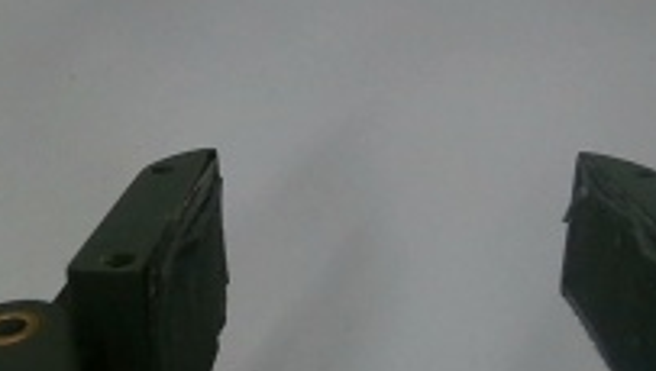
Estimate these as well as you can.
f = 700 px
The spot at pixel (418,169) sits eighteen centimetres from the camera.
In this photo, of the spot at pixel (72,50) and the spot at pixel (163,262), the more distant one is the spot at pixel (72,50).
The estimated depth of the spot at pixel (570,108) from the camera is nineteen centimetres.
Comparing the spot at pixel (460,227) with the spot at pixel (505,14), the nearer to the camera is the spot at pixel (460,227).
Along the camera's viewing axis, the spot at pixel (137,14) is nineteen centimetres out.
